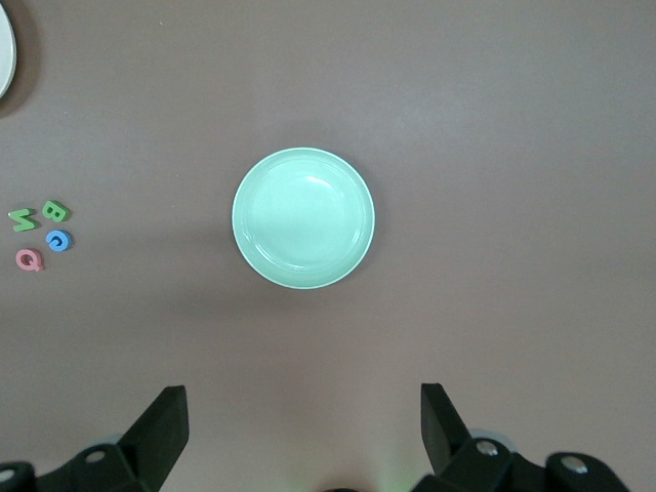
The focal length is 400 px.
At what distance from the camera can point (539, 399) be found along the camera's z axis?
62.3 cm

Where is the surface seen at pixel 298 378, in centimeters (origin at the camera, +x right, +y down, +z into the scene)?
(-5.0, 20.7, 62.5)

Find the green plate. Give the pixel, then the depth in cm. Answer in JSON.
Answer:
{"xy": [303, 217], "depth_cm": 57.1}

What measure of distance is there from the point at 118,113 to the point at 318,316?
0.407 m

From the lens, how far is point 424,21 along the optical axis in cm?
51.9

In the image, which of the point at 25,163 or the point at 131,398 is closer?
the point at 25,163

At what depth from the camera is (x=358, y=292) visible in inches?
23.41

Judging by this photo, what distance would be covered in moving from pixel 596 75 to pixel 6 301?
3.021ft

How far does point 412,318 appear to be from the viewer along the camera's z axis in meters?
0.601

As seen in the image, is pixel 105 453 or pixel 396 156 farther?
pixel 396 156

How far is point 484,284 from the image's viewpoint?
0.588m

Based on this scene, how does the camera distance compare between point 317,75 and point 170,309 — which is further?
point 170,309

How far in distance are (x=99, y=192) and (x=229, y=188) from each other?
190mm

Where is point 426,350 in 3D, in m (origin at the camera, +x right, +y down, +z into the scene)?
(0.149, 0.158, 0.611)

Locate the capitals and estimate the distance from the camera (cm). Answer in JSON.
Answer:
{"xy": [56, 211], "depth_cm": 57.4}

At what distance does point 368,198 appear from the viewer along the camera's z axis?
0.545 meters

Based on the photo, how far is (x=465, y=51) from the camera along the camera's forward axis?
20.70 inches

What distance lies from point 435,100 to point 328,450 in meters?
0.565

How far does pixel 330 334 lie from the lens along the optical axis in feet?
1.999
